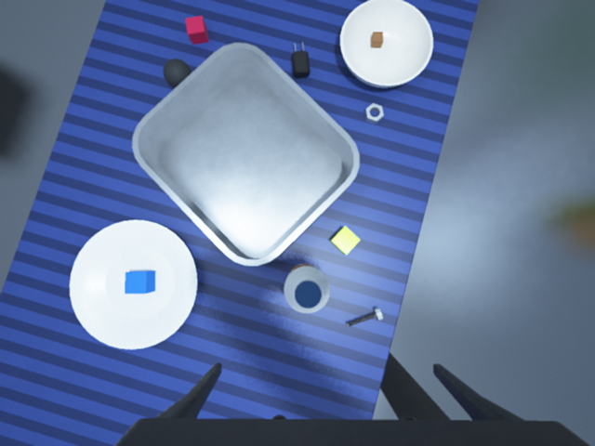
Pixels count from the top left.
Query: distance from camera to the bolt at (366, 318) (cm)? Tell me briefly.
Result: Roughly 49.5 cm from the viewpoint.
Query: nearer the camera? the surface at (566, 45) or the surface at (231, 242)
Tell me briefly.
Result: The surface at (231, 242) is in front.
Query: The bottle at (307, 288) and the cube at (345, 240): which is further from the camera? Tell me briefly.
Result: Farther: the cube
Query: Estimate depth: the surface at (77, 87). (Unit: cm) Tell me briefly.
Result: 54.1 cm or so.
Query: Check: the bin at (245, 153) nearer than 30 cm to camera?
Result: Nope
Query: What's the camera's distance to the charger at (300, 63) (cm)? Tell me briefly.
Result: Roughly 51.8 cm from the viewpoint.
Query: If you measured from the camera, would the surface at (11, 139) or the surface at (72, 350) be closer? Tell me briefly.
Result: I'd say the surface at (72, 350).
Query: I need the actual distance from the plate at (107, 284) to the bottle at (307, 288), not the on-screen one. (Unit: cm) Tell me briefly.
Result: ~33.9 cm
